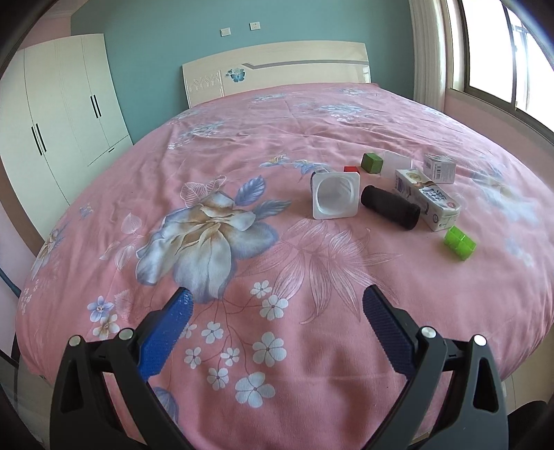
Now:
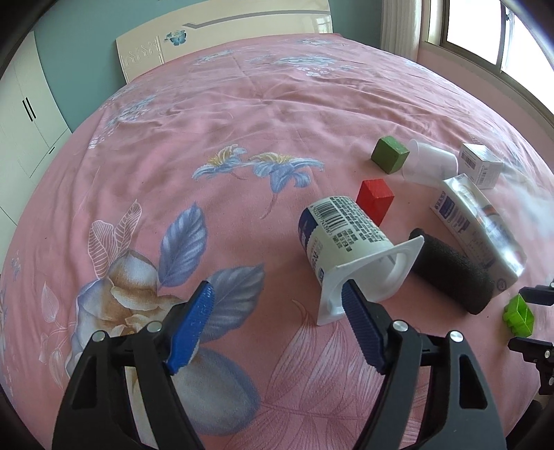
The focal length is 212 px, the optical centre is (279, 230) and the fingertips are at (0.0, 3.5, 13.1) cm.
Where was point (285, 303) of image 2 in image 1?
[299, 210]
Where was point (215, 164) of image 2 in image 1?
[272, 162]
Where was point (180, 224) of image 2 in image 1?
[251, 183]
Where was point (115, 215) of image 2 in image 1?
[204, 180]
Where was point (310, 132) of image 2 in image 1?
[328, 152]
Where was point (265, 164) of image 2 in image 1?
[299, 163]
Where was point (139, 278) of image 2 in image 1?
[222, 203]
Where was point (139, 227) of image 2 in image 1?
[225, 183]
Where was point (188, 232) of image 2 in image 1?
[255, 186]
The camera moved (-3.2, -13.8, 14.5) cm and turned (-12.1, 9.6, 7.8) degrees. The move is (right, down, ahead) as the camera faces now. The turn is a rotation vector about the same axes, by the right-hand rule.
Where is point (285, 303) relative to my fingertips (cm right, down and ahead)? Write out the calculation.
Same point in image 1: (299, 210)
Lens distortion: small
Corrected for the turn = (299, 210) rotated by (12.1, -9.6, -7.8) degrees = (257, 163)
Parallax in y = 163 - 303 = -140 px
Pixels from centre = 163 - 230 = -67 px
Depth = (focal length * move down - pixels from centre * move ahead) / parallax = (212 * (-13.8) - (-67) * 14.5) / (-140) = (-2925.6 - (-971.5)) / (-140) = -1954.1 / (-140) = 14.0 cm
Right of the camera: about 0.4 cm
Down from the camera: about 5.1 cm
Offset = (right, down, depth) - fingertips = (0.4, 5.1, 14.0) - (0.0, 3.5, 13.1) = (0.4, 1.6, 0.9) cm
If I closed now, would that point be between the fingertips? maybe
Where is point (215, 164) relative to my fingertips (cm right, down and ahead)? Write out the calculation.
Same point in image 1: (272, 162)
Lens distortion: small
Corrected for the turn = (272, 162) rotated by (12.1, -9.6, -7.8) degrees = (220, 110)
Parallax in y = 110 - 164 = -54 px
Pixels from centre = 110 - 230 = -120 px
Depth = (focal length * move down - pixels from centre * move ahead) / parallax = (212 * (-13.8) - (-120) * 14.5) / (-54) = (-2925.6 - (-1740)) / (-54) = -1185.6 / (-54) = 22.0 cm
Right of the camera: about -7.1 cm
Down from the camera: about -7.3 cm
Offset = (right, down, depth) - fingertips = (-7.1, -7.3, 22.0) - (0.0, 3.5, 13.1) = (-7.1, -10.8, 8.9) cm
If I closed now, would that point be between the fingertips? no
